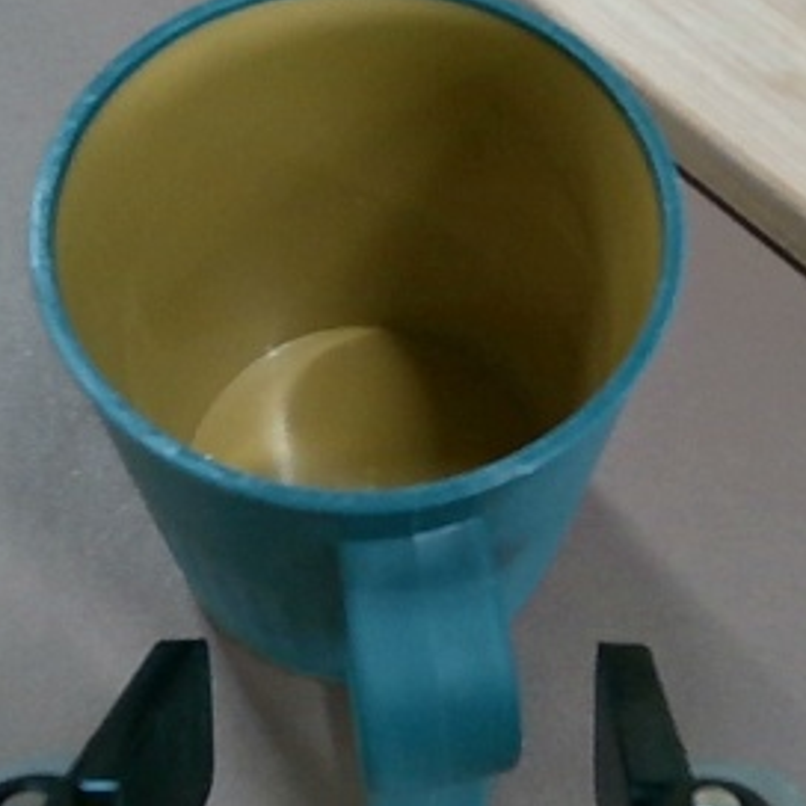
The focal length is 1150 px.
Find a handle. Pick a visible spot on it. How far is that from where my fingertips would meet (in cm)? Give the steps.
Where the fingertips would meet: pixel (399, 743), depth: about 16.4 cm
Handle: pixel (425, 620), depth: about 13.0 cm
Ahead = object depth - fingertip depth = 13.0 - 16.4 = -3.4 cm
Right of the fingertips: about 0.5 cm
Down from the fingertips: about -2.7 cm
Total distance = sqrt(ahead^2 + right^2 + down^2) = sqrt((-3.4)^2 + 0.5^2 + (-2.7)^2) = 4.4 cm
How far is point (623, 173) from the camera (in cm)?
15.7
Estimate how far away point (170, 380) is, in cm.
20.0
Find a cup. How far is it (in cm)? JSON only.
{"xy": [354, 235], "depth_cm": 20.8}
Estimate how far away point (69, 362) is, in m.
0.135
